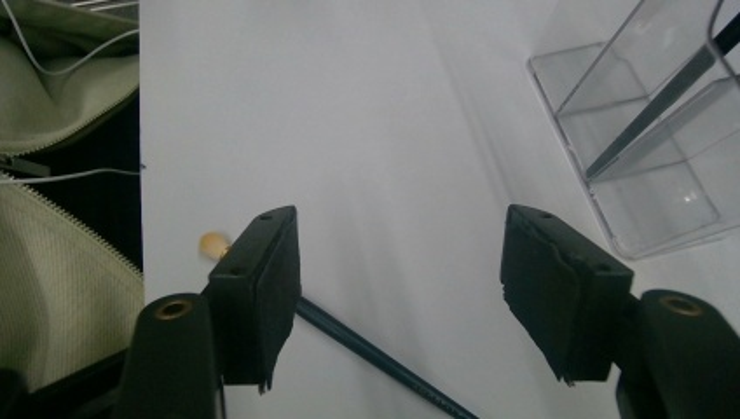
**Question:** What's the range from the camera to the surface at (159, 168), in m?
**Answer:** 0.20m.

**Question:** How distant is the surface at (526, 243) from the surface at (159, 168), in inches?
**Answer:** 8in.

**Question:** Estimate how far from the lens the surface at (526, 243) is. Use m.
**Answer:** 0.08m.

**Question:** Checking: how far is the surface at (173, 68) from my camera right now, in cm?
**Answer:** 23cm.

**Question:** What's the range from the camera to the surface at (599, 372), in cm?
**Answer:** 7cm.

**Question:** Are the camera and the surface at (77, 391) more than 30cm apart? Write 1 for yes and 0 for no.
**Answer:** 0

